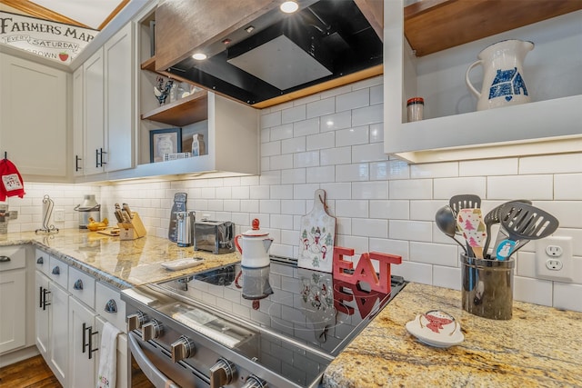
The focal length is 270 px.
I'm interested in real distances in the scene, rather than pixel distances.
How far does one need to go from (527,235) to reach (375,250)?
0.50 m

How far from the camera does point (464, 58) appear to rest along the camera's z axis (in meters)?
0.89

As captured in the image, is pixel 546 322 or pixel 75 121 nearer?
pixel 546 322

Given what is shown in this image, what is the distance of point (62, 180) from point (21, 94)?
715mm

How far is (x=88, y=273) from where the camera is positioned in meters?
1.28

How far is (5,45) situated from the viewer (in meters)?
2.04

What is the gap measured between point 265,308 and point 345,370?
0.37 m

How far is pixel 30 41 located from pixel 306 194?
9.86 feet

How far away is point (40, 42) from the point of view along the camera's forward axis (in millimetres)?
2484

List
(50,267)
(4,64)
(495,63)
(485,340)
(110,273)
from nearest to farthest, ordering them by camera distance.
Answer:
1. (485,340)
2. (495,63)
3. (110,273)
4. (50,267)
5. (4,64)

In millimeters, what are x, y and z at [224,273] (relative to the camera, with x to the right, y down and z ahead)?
(-286, 342, 1162)

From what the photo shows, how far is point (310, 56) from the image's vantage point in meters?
0.95

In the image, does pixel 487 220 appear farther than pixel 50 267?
No

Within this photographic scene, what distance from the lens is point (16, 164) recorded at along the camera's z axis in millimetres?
2119

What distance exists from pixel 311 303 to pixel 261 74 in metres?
0.89

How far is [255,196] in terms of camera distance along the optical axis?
1.47 m

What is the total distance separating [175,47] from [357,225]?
95 centimetres

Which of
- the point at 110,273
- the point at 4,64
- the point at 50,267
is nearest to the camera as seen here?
the point at 110,273

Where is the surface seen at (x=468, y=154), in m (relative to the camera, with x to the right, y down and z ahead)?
(0.53, -0.12, 0.82)

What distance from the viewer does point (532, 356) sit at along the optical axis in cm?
53

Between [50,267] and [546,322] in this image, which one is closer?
[546,322]

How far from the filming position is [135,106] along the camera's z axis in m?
1.70

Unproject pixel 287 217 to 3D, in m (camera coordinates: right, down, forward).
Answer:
(-0.02, 0.12, 1.34)
